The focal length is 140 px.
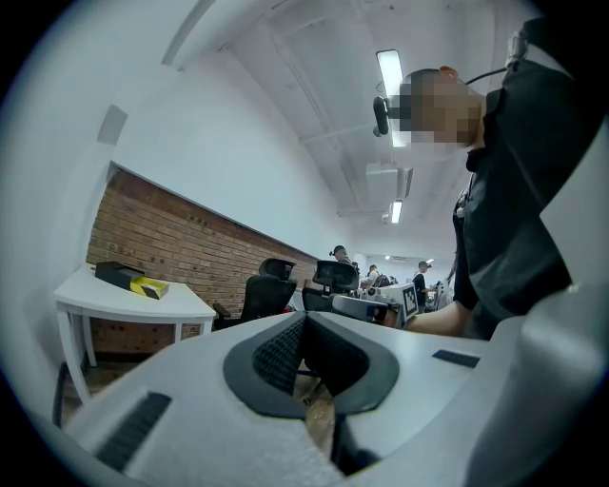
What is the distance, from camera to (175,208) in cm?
92.8

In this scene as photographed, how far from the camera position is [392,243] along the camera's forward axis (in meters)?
4.033

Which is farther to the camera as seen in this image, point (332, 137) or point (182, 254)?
point (332, 137)

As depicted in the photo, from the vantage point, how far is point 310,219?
2.531 m

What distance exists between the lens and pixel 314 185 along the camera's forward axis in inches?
102.43

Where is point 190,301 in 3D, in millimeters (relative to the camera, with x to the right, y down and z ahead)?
(-692, 370, 704)

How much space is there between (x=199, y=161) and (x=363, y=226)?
182.50 inches

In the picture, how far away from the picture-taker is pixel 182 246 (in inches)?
39.18

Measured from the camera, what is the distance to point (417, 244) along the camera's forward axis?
3659mm

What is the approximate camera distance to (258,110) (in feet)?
4.389

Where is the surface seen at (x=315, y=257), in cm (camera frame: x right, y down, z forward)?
(21.5, 31.0, 277.9)

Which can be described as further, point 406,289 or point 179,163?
point 179,163

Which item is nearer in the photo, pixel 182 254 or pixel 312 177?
pixel 182 254

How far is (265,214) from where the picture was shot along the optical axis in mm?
1628

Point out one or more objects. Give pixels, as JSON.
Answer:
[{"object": "container", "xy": [118, 275]}]

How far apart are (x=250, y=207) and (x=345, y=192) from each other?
253.3cm

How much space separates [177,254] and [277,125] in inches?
76.81

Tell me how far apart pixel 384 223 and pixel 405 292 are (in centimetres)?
425.0
